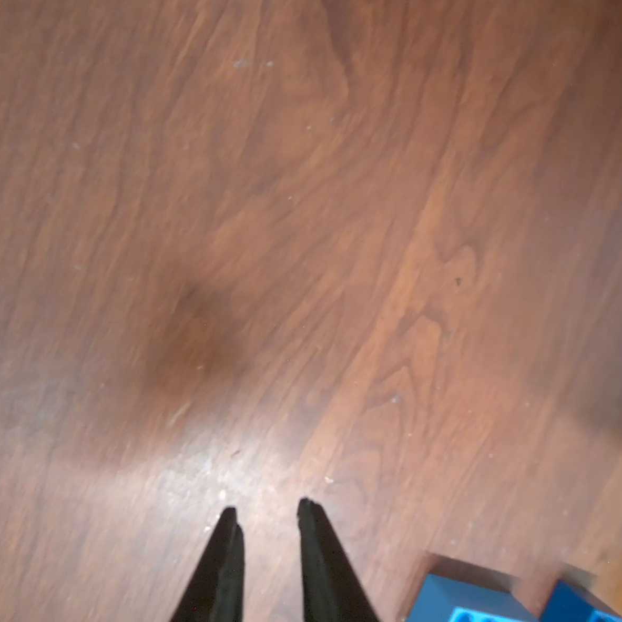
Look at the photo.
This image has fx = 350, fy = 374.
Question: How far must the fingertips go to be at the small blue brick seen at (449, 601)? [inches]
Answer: approx. 5.0 in

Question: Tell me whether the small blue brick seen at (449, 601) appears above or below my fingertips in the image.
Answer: below

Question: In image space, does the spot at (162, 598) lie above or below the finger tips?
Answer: below

